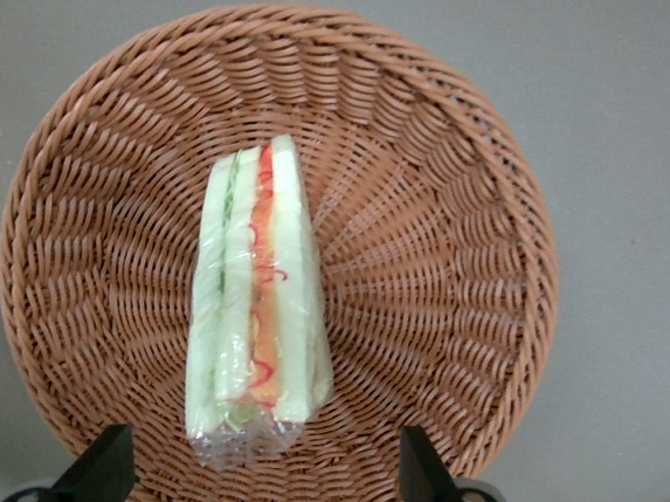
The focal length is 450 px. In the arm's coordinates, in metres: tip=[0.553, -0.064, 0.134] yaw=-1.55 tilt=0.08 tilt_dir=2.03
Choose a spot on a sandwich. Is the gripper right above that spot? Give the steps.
Sandwich: pixel (255, 317)
Where the gripper would land: (272, 423)
Gap right in the image ≈ -0.009 m
Gap up in the image ≈ 0.036 m
Image right, in the arm's axes = (cos(yaw), sin(yaw)) = (cos(-1.55), sin(-1.55)) = (0.021, -1.000)
Image up, in the arm's axes = (-sin(yaw), cos(yaw)) = (1.000, 0.021)
Move = gap right × image right + gap up × image up = -0.009 × (0.021, -1.000) + 0.036 × (1.000, 0.021) = (0.036, 0.010) m
New position = tip + move = (0.553, -0.064) + (0.036, 0.010) = (0.589, -0.054) m
Distance to move = √(0.036² + 0.010²) = 0.037 m
Lined up (within 0.02 m)? 0.037 ≥ 0.02, so no
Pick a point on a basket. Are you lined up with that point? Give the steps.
Basket: pixel (453, 294)
Where the gripper would land: (272, 423)
Gap right in the image ≈ 0.095 m
Gap up in the image ≈ 0.024 m
Image right, in the arm's axes = (cos(yaw), sin(yaw)) = (cos(-1.55), sin(-1.55)) = (0.021, -1.000)
Image up, in the arm's axes = (-sin(yaw), cos(yaw)) = (1.000, 0.021)
Move = gap right × image right + gap up × image up = 0.095 × (0.021, -1.000) + 0.024 × (1.000, 0.021) = (0.026, -0.094) m
New position = tip + move = (0.553, -0.064) + (0.026, -0.094) = (0.579, -0.158) m
Distance to move = √(0.026² + (-0.094)²) = 0.098 m
Lined up (within 0.02 m)? 0.098 ≥ 0.02, so no
